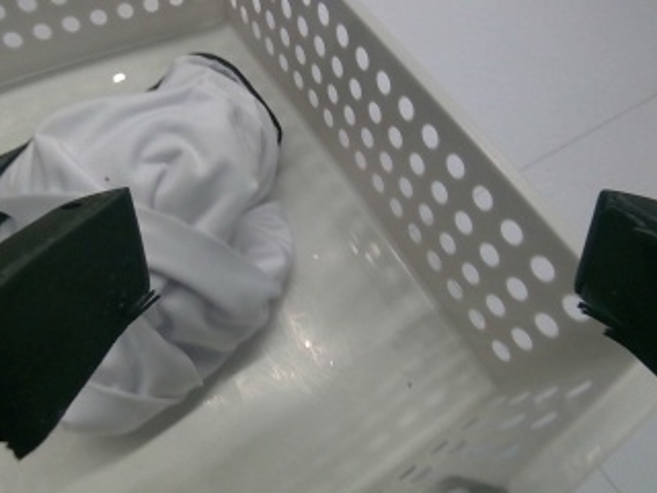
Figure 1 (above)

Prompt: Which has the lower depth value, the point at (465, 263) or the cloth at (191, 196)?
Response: The cloth at (191, 196).

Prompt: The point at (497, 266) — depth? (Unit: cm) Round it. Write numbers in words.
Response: Sixteen centimetres.

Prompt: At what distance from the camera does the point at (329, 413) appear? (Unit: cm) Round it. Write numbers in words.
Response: Eighteen centimetres.

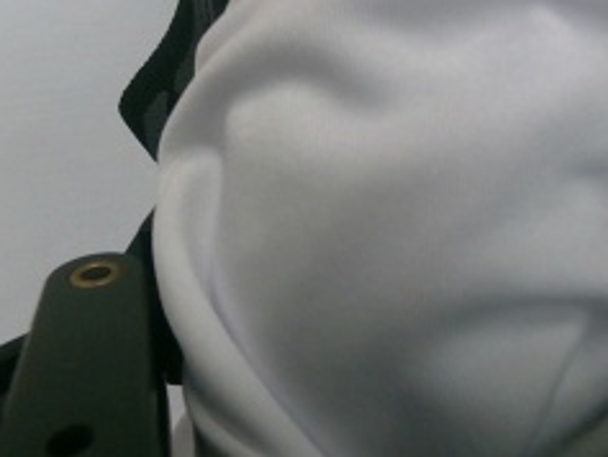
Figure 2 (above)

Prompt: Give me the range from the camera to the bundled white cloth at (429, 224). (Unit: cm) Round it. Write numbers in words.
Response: Six centimetres.

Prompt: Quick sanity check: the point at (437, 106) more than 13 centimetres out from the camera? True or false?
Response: False.

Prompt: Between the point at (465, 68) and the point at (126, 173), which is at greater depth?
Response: The point at (126, 173).

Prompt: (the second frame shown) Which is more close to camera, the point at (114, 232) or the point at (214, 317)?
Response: The point at (214, 317).

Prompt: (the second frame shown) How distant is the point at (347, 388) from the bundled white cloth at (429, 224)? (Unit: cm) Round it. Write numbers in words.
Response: Two centimetres.

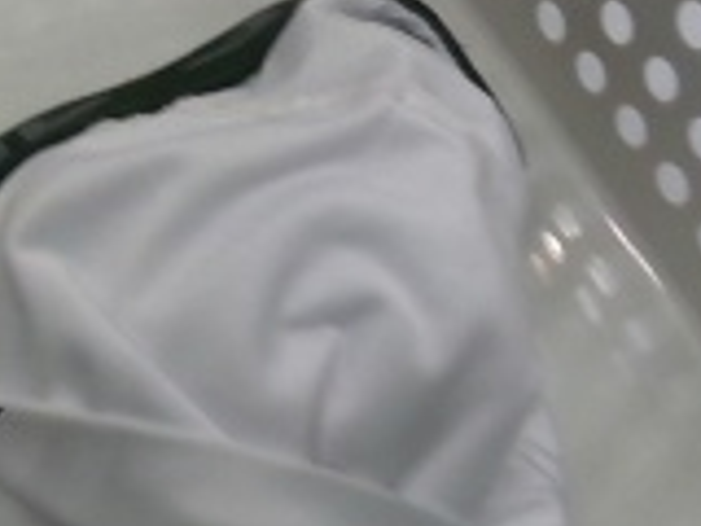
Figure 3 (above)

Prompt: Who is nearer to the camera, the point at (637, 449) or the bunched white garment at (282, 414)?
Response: The bunched white garment at (282, 414).

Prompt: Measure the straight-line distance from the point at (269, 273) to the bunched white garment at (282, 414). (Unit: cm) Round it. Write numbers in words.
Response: Two centimetres.

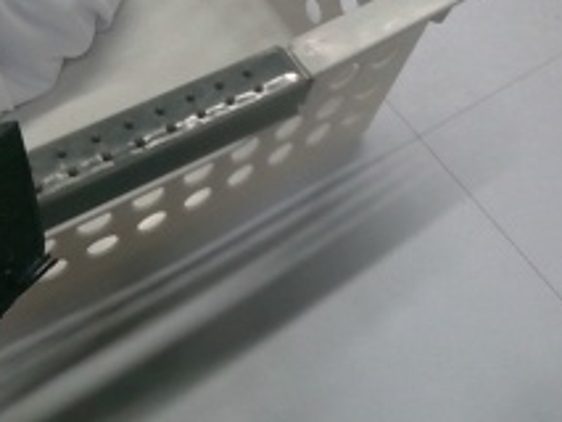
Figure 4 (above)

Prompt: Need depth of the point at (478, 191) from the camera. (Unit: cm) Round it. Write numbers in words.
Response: Twenty-one centimetres.

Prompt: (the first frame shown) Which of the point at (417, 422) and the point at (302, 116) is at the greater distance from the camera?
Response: The point at (302, 116).

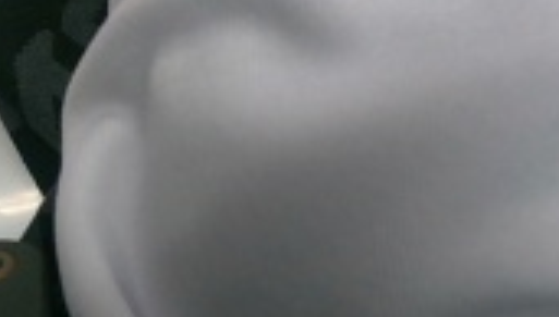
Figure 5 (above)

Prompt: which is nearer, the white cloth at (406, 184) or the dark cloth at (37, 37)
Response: The white cloth.

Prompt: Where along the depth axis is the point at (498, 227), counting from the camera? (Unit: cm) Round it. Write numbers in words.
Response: Six centimetres.

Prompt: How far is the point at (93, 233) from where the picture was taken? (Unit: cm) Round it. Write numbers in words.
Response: Seven centimetres.

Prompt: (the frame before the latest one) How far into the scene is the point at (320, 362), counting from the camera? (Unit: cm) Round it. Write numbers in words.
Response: Seventeen centimetres.

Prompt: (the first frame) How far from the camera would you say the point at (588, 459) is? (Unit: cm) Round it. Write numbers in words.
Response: Ten centimetres.

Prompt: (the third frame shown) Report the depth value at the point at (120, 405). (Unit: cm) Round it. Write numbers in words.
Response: Twelve centimetres.

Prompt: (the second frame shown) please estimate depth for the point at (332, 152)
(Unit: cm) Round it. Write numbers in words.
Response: Six centimetres.

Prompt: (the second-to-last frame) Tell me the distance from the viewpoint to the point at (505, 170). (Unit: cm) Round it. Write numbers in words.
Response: Twenty-one centimetres.

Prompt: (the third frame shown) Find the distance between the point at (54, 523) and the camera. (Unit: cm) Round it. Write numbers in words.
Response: Twelve centimetres.

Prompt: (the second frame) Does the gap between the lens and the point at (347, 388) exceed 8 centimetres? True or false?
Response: False.

